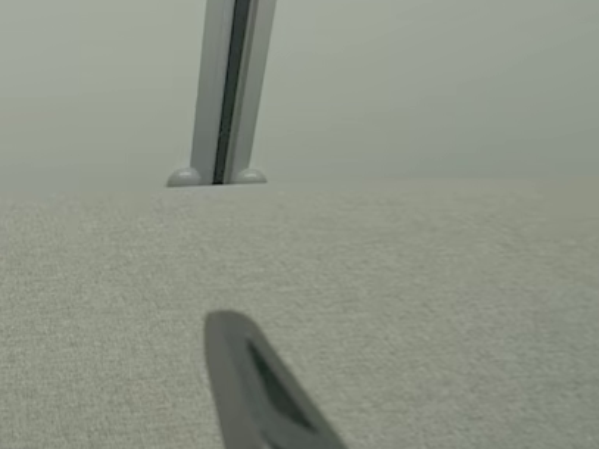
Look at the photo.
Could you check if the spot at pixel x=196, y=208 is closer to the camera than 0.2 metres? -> nope
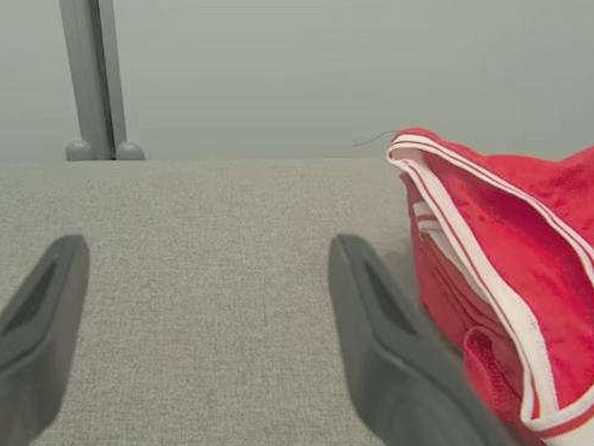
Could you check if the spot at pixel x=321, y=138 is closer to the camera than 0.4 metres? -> nope
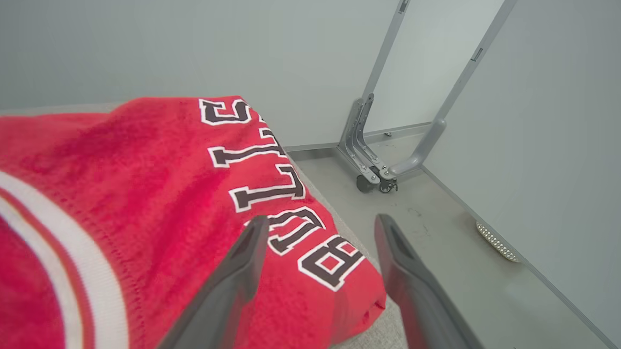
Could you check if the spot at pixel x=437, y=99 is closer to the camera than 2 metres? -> yep
